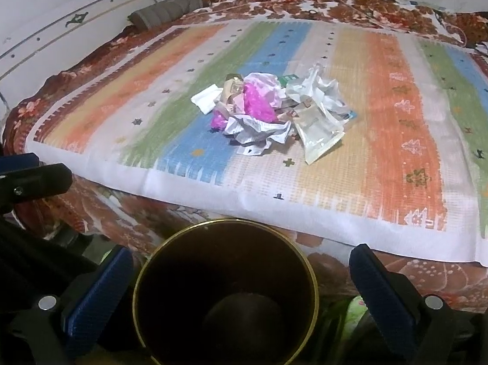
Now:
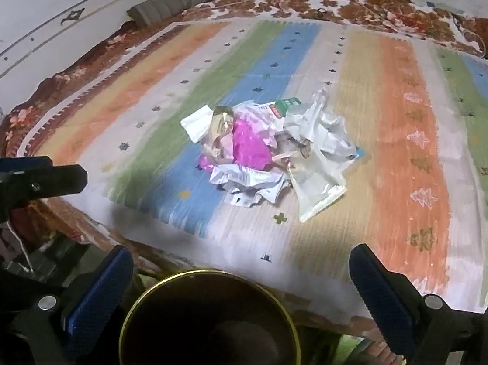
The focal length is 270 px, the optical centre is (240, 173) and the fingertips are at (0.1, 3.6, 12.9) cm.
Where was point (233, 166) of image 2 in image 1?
[246, 116]
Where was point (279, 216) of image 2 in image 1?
[288, 160]
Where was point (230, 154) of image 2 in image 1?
[241, 110]
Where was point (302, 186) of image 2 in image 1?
[306, 133]
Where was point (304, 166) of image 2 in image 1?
[307, 117]
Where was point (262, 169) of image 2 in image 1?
[270, 122]
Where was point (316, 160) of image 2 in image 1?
[316, 111]
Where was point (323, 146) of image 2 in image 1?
[322, 103]
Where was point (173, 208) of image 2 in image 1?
[188, 163]
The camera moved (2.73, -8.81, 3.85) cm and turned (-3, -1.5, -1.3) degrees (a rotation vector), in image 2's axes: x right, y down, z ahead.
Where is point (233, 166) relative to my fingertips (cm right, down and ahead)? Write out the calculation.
In image 1: (246, 116)
Lens distortion: small
Without the rotation = (246, 116) rotated by (3, 1.5, 1.3) degrees = (255, 101)
Parallax in y = 101 - 166 = -65 px
Pixels from centre = 101 - 173 = -72 px
Depth = (focal length * move down - pixels from centre * move ahead) / parallax = (270 * (-8.81) - (-72) * 3.85) / (-65) = (-2378.7 - (-277.2)) / (-65) = -2101.5 / (-65) = 32.3 cm
Right of the camera = (x - centre x) * depth / focal length = (233 - 240) * 32.3 / 270 = -0.8 cm
Down from the camera = (y - centre y) * depth / focal length = (166 - 173) * 32.3 / 270 = -0.8 cm
From the fingertips = (right, down, depth) - fingertips = (-0.8, -0.8, 32.3) - (0.1, 3.6, 12.9) = (-0.9, -4.4, 19.4) cm
Between the fingers? no
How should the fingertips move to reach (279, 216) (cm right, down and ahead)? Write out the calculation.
In image 1: (288, 160)
Lens distortion: small
Without the rotation = (288, 160) rotated by (3, 1.5, 1.3) degrees = (296, 147)
Parallax in y = 147 - 216 = -69 px
Pixels from centre = 147 - 173 = -26 px
Depth = (focal length * move down - pixels from centre * move ahead) / parallax = (270 * (-8.81) - (-26) * 3.85) / (-69) = (-2378.7 - (-100.1)) / (-69) = -2278.6 / (-69) = 33.0 cm
Right of the camera = (x - centre x) * depth / focal length = (279 - 240) * 33.0 / 270 = 4.8 cm
Down from the camera = (y - centre y) * depth / focal length = (216 - 173) * 33.0 / 270 = 5.3 cm
From the fingertips = (right, down, depth) - fingertips = (4.8, 5.3, 33.0) - (0.1, 3.6, 12.9) = (4.7, 1.7, 20.1) cm
Between the fingers? no
